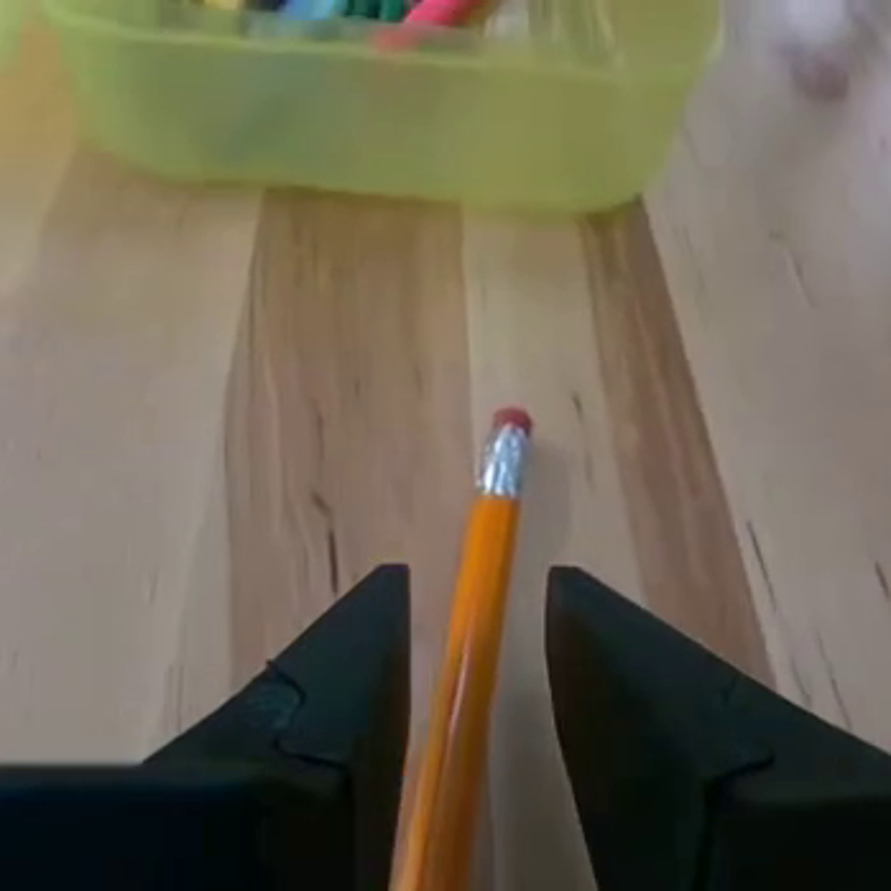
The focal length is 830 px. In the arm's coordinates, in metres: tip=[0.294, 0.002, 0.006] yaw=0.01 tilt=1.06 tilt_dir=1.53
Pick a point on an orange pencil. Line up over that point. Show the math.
Orange pencil: at (465, 601)
Spot straight below the gripper: (480, 648)
Gap right in the image: about -0.002 m
Gap up in the image: about 0.008 m
Image right, in the arm's axes = (cos(yaw), sin(yaw)) = (cos(0.01), sin(0.01)) = (1.000, 0.010)
Image up, in the arm's axes = (-sin(yaw), cos(yaw)) = (-0.010, 1.000)
Move = gap right * image right + gap up * image up = -0.002 * (1.000, 0.010) + 0.008 * (-0.010, 1.000) = (-0.002, 0.008) m
New position = tip + move = (0.294, 0.002) + (-0.002, 0.008) = (0.292, 0.010) m
Length of the move = sqrt((-0.002)^2 + 0.008^2) = 0.008 m
Lined up already (within 0.02 m)? 0.008 < 0.02, so yes
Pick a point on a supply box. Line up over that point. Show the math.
Supply box: at (384, 116)
Spot straight below the gripper: (480, 648)
Gap right in the image: about -0.017 m
Gap up in the image: about 0.104 m
Image right, in the arm's axes = (cos(yaw), sin(yaw)) = (cos(0.01), sin(0.01)) = (1.000, 0.010)
Image up, in the arm's axes = (-sin(yaw), cos(yaw)) = (-0.010, 1.000)
Move = gap right * image right + gap up * image up = -0.017 * (1.000, 0.010) + 0.104 * (-0.010, 1.000) = (-0.018, 0.104) m
New position = tip + move = (0.294, 0.002) + (-0.018, 0.104) = (0.276, 0.106) m
Length of the move = sqrt((-0.018)^2 + 0.104^2) = 0.106 m
Lined up already (within 0.02 m)? 0.106 >= 0.02, so no
